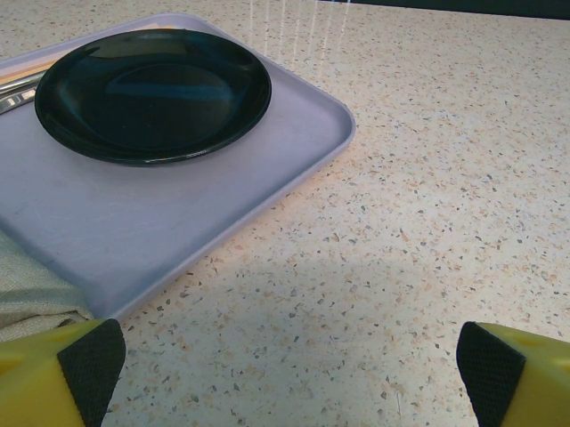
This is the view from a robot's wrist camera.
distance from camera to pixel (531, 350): 7.1 cm
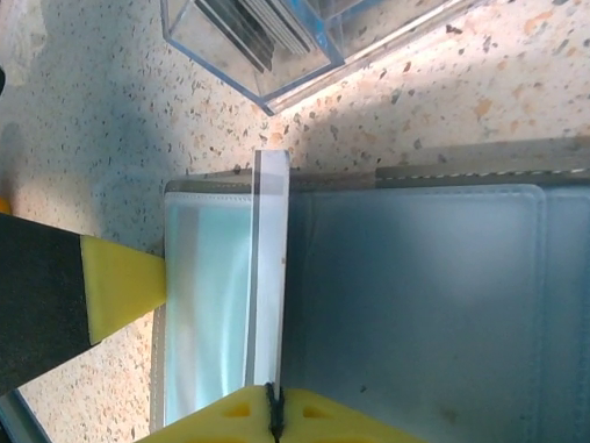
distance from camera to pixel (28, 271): 13.3 cm
